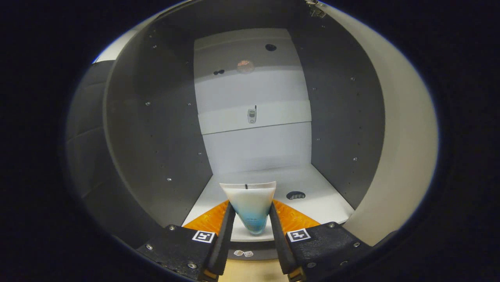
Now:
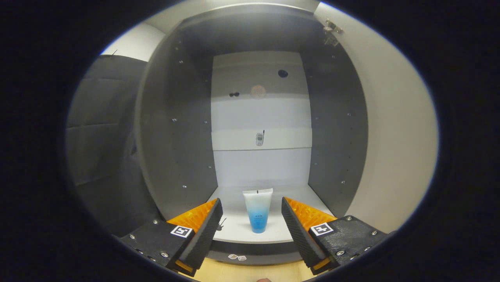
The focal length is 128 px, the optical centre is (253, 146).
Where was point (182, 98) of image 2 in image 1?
[158, 80]
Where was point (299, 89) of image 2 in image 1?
[290, 61]
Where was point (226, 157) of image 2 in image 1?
[217, 140]
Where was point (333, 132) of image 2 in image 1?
[336, 101]
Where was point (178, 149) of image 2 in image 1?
[157, 136]
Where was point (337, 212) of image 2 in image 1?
[351, 197]
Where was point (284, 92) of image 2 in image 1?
[273, 65]
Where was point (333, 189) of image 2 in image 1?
[341, 168]
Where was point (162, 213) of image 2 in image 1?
[148, 212]
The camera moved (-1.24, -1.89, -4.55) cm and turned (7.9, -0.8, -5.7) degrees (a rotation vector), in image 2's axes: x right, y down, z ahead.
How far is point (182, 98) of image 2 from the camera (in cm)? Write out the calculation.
In image 1: (158, 80)
Lens distortion: too large to triangulate
Depth by eye ≈ 23.1 cm
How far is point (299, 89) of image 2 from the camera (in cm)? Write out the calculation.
In image 1: (290, 61)
Lens distortion: too large to triangulate
Depth by eye ≈ 38.2 cm
